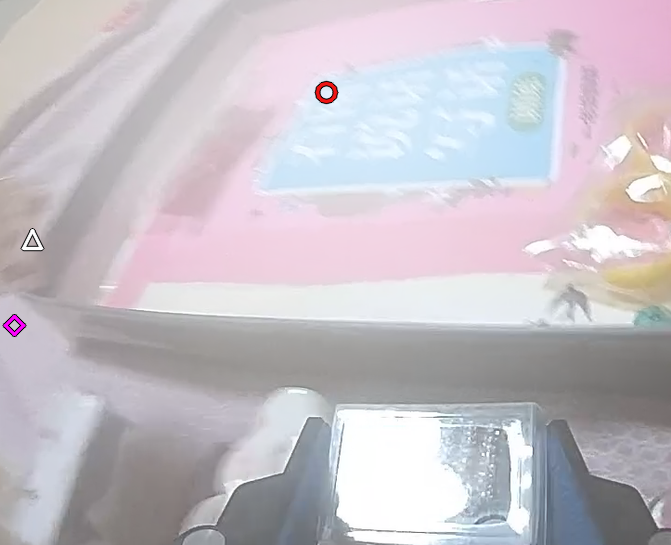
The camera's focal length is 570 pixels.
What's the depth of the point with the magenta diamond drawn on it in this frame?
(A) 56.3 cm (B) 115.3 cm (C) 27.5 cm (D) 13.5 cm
C
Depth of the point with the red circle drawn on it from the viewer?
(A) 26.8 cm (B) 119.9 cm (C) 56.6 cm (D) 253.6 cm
A
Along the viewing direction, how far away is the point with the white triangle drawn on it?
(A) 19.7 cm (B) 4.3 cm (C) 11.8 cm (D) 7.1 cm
C
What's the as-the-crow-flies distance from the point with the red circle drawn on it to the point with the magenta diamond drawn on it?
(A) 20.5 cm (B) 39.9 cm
A
